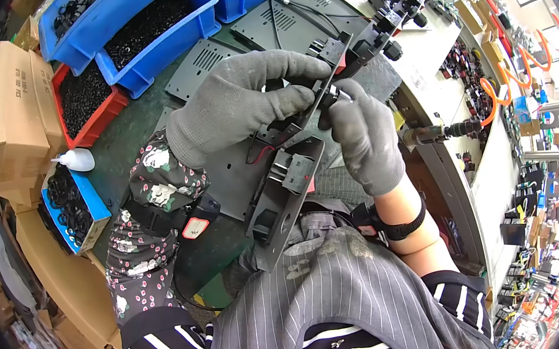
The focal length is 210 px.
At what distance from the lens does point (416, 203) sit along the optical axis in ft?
0.787

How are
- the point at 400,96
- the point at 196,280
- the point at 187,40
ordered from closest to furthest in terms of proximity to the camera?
the point at 187,40 < the point at 196,280 < the point at 400,96

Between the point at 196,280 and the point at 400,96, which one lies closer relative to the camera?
the point at 196,280

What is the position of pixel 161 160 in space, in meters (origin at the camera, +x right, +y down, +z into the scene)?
(-0.097, -0.011, 0.154)

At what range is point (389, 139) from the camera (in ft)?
0.593

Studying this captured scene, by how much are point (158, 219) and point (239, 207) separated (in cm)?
13.9

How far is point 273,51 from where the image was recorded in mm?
146

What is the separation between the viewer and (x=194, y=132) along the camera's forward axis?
15.3cm

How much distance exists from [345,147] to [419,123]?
382 mm

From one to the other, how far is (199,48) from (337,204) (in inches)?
15.74

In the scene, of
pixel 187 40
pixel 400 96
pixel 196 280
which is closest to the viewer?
pixel 187 40

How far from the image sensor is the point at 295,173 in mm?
159

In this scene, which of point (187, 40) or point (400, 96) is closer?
point (187, 40)

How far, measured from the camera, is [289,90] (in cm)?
15.7

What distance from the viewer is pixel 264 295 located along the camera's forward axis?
0.207 meters

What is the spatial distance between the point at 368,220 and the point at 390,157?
0.131 meters

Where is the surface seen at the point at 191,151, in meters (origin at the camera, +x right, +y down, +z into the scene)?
(-0.071, -0.019, 0.160)

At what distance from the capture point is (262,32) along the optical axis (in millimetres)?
300

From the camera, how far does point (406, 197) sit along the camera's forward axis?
220mm

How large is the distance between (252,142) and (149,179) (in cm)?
16.3

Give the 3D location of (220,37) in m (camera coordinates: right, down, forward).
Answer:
(-0.103, -0.236, 0.297)

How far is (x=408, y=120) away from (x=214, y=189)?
1.502ft
